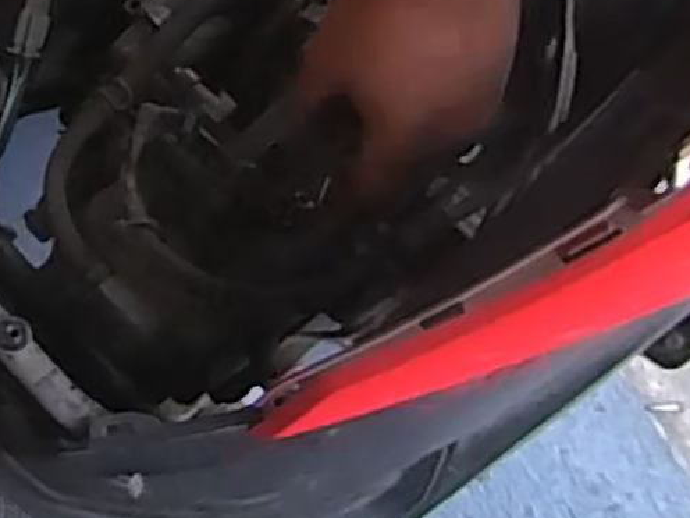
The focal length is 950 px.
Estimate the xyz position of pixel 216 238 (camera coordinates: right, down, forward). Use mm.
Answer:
(-66, -10, 480)

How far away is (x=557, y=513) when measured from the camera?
3.186ft

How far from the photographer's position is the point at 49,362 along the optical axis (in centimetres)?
47.1

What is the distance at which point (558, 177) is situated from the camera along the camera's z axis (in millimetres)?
496

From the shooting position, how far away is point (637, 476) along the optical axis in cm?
99.4

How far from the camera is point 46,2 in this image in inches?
19.19

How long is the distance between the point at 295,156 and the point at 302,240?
0.162ft

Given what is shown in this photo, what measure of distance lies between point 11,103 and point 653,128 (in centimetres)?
32.1

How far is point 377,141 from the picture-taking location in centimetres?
43.2

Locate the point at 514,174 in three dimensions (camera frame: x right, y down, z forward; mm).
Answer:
(93, -50, 587)

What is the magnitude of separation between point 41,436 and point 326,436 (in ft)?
0.648

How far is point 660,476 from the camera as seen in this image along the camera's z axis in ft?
3.281

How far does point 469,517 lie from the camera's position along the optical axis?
949 mm

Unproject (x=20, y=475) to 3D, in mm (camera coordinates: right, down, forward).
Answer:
(-196, 132, 556)

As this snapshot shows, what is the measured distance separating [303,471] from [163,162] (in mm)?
171

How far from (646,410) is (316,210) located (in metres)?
0.595

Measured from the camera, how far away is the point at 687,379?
41.13 inches
